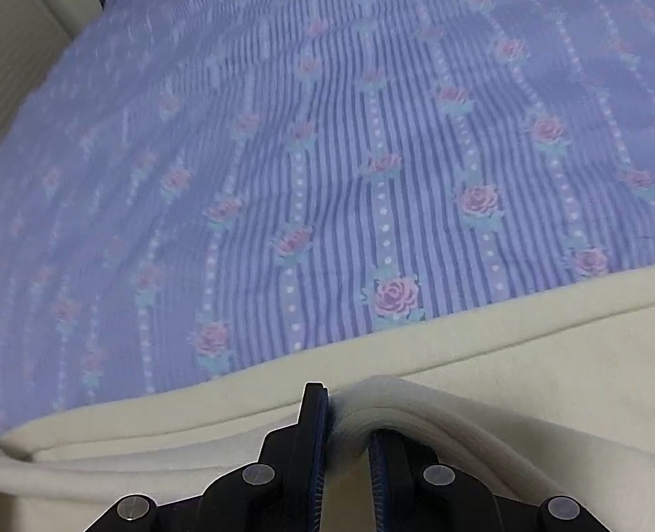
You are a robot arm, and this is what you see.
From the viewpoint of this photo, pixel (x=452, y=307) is 0.182 m away.
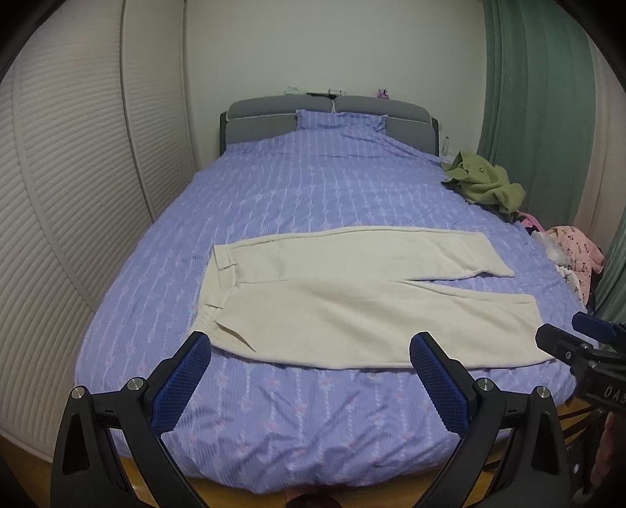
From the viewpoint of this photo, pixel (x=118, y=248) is 1.162 m away.
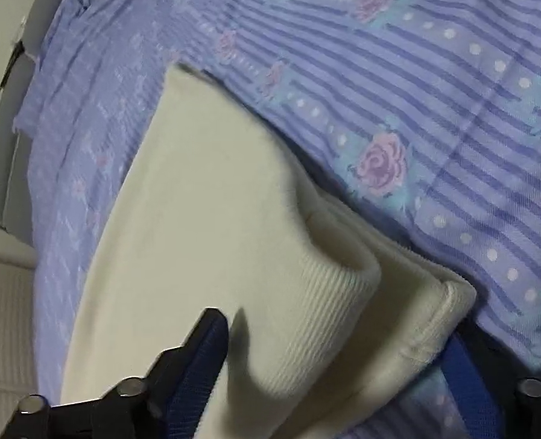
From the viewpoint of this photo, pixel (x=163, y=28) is 0.381 m away.
